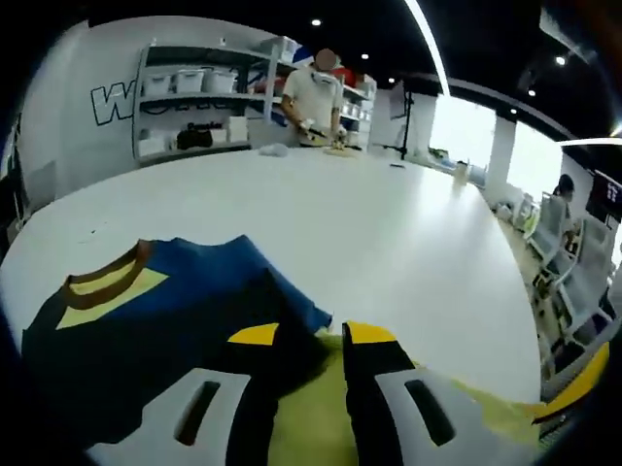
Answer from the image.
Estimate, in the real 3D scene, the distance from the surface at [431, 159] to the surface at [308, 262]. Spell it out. one hundred forty-five inches
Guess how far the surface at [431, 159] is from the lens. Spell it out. one hundred nineteen inches
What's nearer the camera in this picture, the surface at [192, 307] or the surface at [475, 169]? the surface at [192, 307]
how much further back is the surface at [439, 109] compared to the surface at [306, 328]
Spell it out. one hundred fifty-five inches
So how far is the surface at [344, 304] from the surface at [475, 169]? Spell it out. two hundred twenty-seven inches
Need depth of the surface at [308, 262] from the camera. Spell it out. eight inches
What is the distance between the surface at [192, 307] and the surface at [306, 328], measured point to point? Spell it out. three inches
